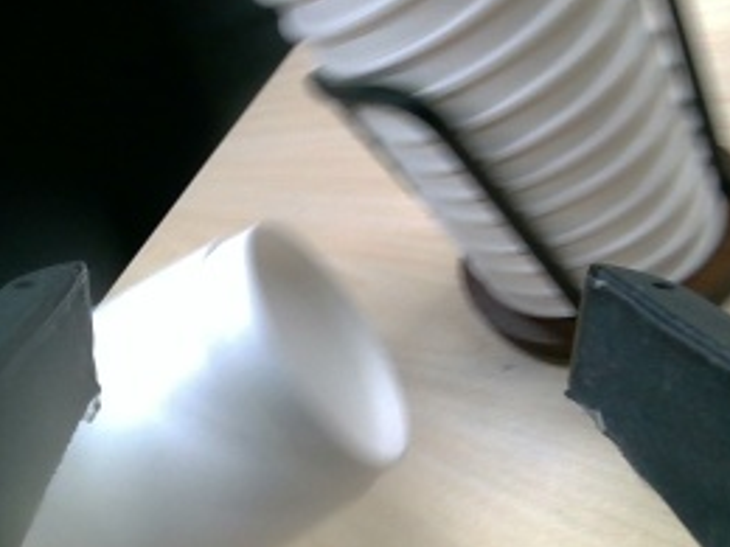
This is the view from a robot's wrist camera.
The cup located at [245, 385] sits 4.3 inches from the camera.
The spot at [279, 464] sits 4.6 inches from the camera.
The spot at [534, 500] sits 8.3 inches from the camera.
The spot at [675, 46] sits 7.3 inches from the camera.
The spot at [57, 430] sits 3.1 inches from the camera.
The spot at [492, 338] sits 10.2 inches from the camera.
